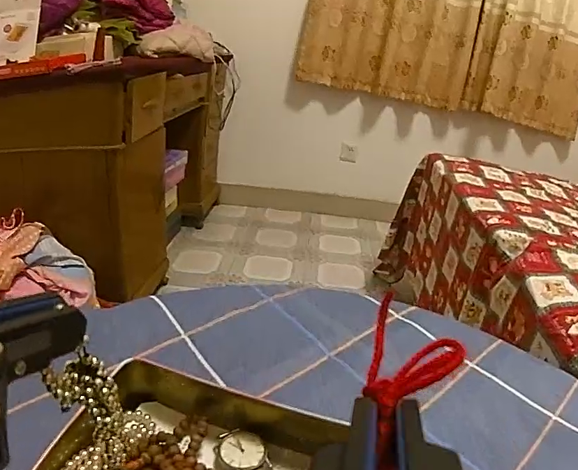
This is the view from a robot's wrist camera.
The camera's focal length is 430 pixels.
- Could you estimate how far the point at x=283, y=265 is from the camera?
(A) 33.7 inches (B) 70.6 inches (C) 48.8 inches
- B
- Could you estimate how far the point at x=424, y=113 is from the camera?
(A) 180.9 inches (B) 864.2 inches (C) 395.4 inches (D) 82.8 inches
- D
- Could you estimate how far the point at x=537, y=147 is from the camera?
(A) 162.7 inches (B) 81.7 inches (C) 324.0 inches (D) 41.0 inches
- B
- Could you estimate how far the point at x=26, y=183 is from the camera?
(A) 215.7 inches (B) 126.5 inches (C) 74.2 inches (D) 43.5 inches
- D
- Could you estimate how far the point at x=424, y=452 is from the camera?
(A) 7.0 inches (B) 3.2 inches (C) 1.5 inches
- B
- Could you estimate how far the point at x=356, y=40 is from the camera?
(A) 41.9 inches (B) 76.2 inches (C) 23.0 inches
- B
